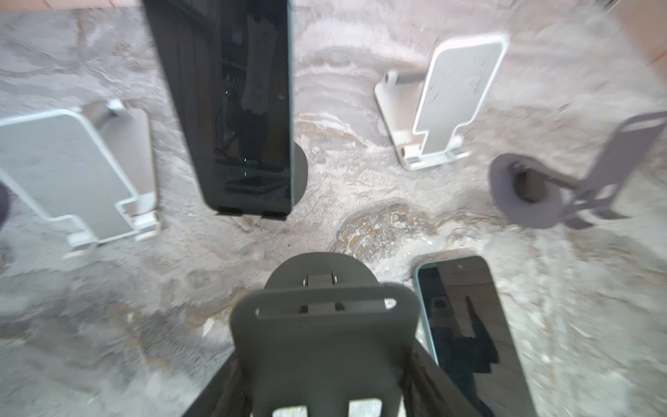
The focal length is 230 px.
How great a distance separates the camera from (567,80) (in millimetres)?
315

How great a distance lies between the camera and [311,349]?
0.07 meters

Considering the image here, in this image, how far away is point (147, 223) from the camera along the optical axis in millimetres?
204

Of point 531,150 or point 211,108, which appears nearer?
point 211,108

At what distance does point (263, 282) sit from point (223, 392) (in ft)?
0.47

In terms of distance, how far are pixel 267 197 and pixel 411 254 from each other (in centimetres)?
14.1

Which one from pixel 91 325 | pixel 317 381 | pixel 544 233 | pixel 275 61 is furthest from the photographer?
pixel 544 233

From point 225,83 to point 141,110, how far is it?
0.578ft

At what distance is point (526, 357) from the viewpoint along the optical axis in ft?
0.67

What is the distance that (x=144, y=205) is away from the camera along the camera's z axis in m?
0.21

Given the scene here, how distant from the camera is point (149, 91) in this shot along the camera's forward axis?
0.843 ft

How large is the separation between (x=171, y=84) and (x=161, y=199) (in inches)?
4.99

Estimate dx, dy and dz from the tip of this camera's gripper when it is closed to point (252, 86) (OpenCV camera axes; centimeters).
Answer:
(-4.0, -11.8, 3.6)

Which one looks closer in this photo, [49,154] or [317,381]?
[317,381]

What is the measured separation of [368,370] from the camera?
3.14 inches

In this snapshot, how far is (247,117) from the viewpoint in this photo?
0.14 m

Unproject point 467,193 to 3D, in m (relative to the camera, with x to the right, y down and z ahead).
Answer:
(0.150, -0.021, 0.248)

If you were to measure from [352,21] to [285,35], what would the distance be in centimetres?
26.8

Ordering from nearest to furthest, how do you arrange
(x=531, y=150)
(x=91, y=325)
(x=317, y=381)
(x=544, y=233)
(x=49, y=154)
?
(x=317, y=381), (x=49, y=154), (x=91, y=325), (x=544, y=233), (x=531, y=150)

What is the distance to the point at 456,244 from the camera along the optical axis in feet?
0.75

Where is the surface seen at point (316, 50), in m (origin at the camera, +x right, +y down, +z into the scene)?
(-0.013, -0.194, 0.295)

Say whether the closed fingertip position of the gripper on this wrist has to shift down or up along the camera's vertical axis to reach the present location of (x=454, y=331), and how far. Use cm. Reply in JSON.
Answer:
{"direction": "down", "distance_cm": 4.1}

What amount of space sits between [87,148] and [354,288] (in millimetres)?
207

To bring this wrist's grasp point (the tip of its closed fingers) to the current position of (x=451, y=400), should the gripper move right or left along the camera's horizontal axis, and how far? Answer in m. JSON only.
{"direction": "right", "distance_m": 0.033}

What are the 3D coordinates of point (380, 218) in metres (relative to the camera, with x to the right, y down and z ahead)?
(0.053, 0.003, 0.231)

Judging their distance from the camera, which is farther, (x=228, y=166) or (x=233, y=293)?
(x=233, y=293)

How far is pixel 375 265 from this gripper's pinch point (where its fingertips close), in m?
0.13
